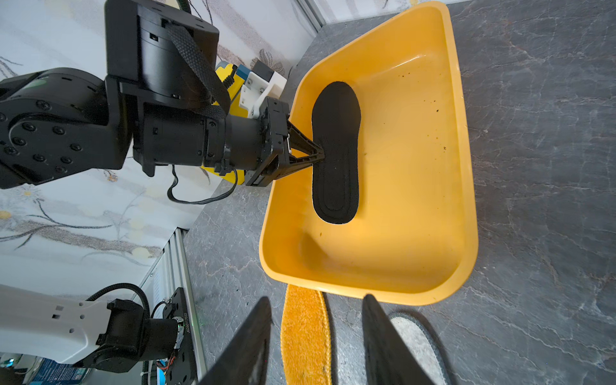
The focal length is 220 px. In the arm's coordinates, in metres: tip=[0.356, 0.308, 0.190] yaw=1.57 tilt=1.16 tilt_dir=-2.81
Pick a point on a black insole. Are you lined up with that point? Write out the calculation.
Black insole: at (337, 114)
Where the gripper would land, going straight down: (420, 328)
Error right in the picture ≈ -0.051 m
Error up in the picture ≈ 0.291 m
Picture right, in the arm's axes = (cos(yaw), sin(yaw)) = (cos(1.57), sin(1.57)) = (0.001, 1.000)
Picture up, in the arm's axes = (-sin(yaw), cos(yaw)) = (-1.000, 0.001)
Move = error right * picture right + error up * picture up = -0.051 * (0.001, 1.000) + 0.291 * (-1.000, 0.001) = (-0.291, -0.051) m
Goal = tip + move = (0.356, 0.308) + (-0.291, -0.051) = (0.065, 0.257) m
Distance to move = sqrt((-0.291)^2 + (-0.051)^2) = 0.295 m
Lined up (within 0.02 m)? 0.295 >= 0.02, so no
